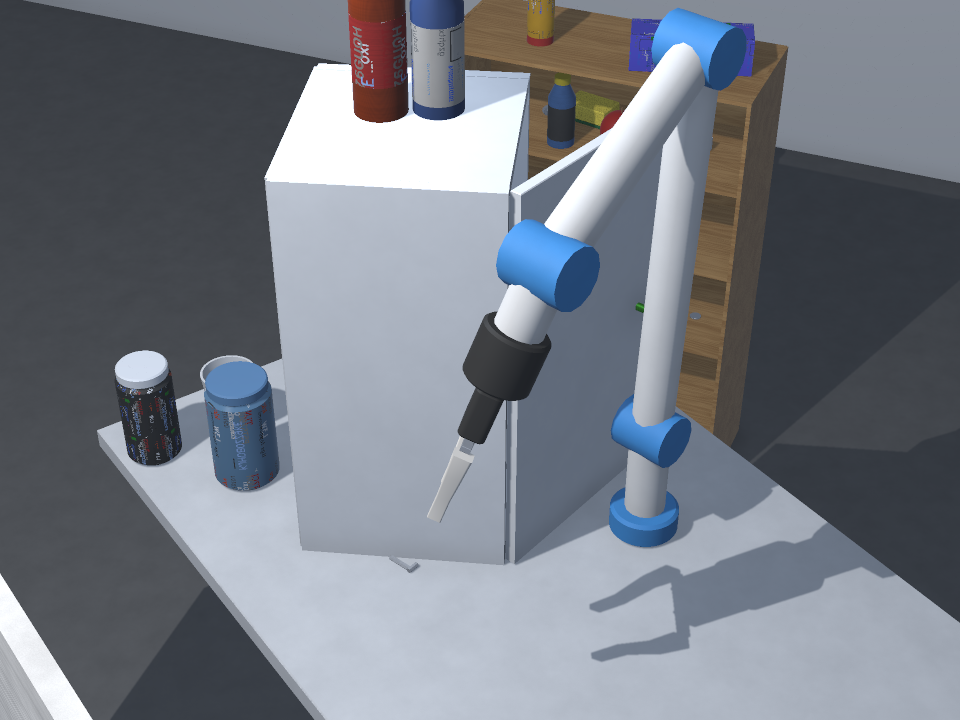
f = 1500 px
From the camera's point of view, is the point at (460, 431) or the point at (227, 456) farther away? The point at (227, 456).
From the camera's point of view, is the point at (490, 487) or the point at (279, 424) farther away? The point at (279, 424).
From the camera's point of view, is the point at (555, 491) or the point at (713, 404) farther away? The point at (713, 404).
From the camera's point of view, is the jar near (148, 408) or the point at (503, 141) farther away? The jar near (148, 408).
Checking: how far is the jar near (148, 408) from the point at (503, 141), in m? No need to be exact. Approx. 0.6 m.
